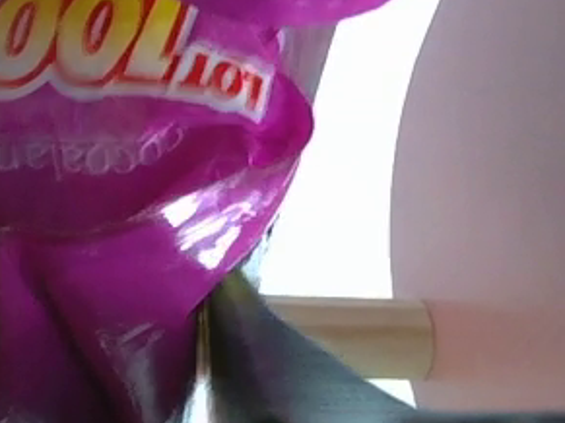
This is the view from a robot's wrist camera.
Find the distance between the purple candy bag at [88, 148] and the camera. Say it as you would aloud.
three inches
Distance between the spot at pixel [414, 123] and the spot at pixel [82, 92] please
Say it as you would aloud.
nine inches
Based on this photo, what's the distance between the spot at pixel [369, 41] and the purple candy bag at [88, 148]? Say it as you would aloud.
twenty-two inches
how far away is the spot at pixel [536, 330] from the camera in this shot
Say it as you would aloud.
nine inches
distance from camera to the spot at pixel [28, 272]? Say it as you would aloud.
three inches
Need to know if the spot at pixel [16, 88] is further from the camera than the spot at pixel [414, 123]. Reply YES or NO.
NO
